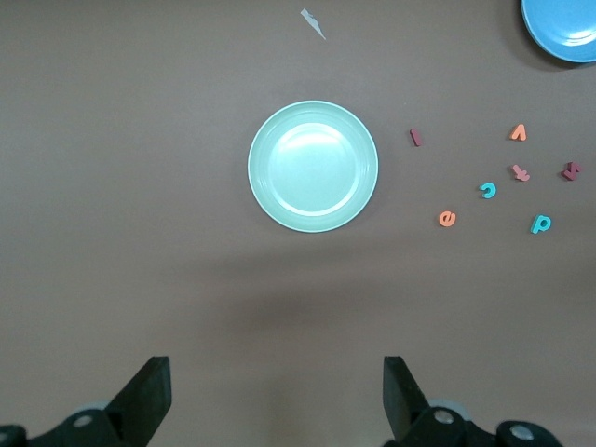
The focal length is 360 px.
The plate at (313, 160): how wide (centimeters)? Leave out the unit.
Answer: 19.6
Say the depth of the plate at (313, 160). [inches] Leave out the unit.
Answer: 22.2
